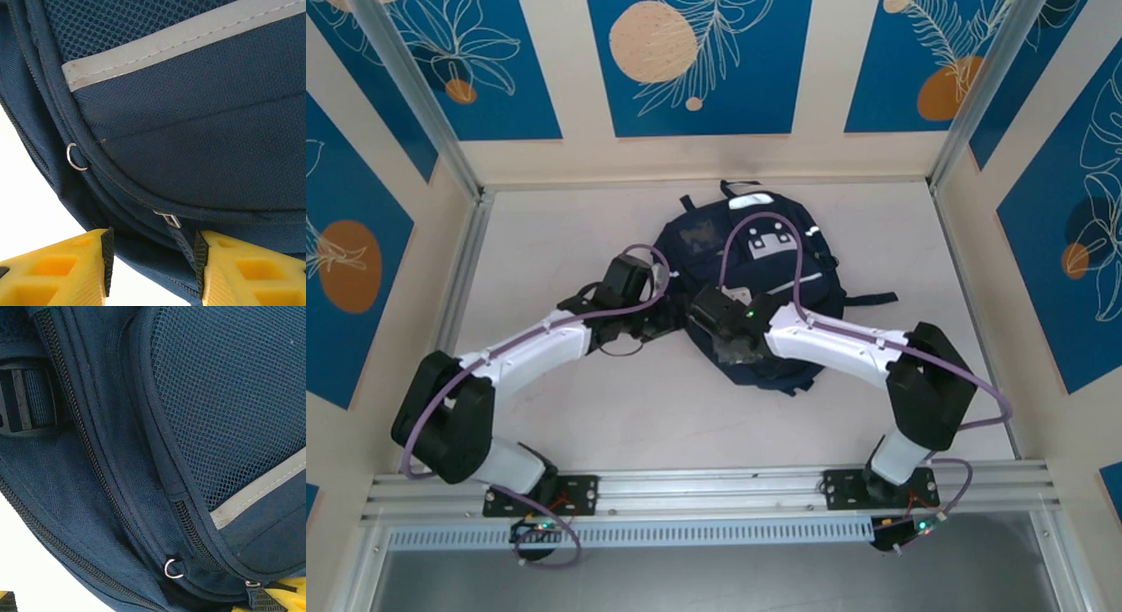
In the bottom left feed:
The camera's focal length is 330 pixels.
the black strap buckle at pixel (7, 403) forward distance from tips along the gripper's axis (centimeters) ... 6
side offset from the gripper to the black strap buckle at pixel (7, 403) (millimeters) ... left by 51
